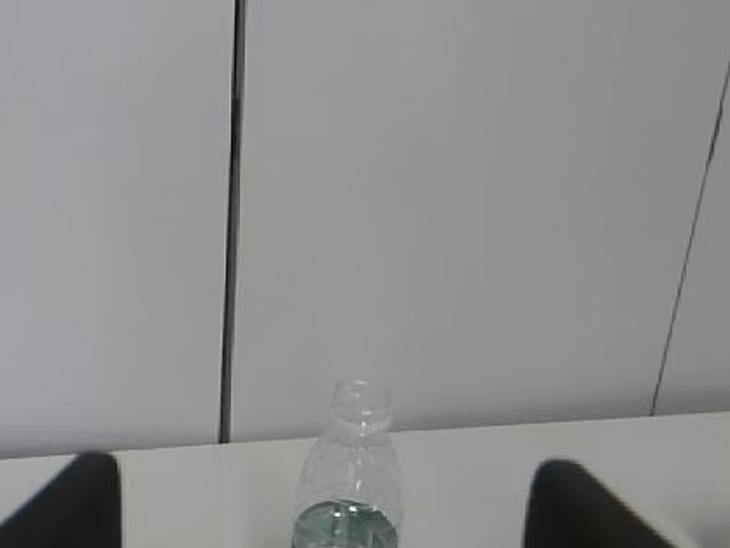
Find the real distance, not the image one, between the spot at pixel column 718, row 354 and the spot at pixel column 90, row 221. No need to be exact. 57 centimetres
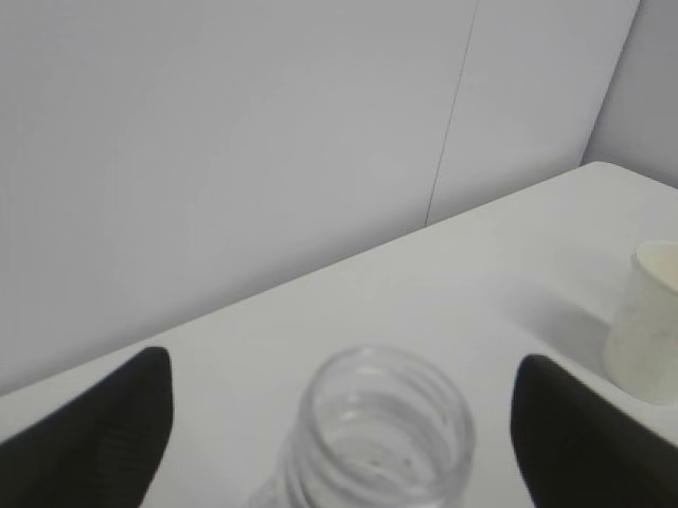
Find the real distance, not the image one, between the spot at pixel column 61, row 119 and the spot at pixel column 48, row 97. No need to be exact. 1 centimetre
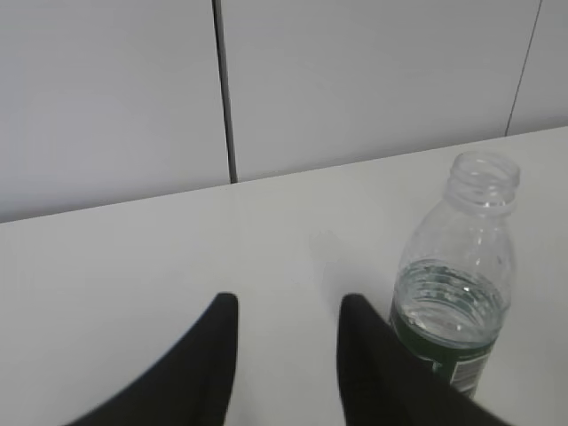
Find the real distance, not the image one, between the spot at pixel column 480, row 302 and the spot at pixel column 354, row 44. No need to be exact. 34 centimetres
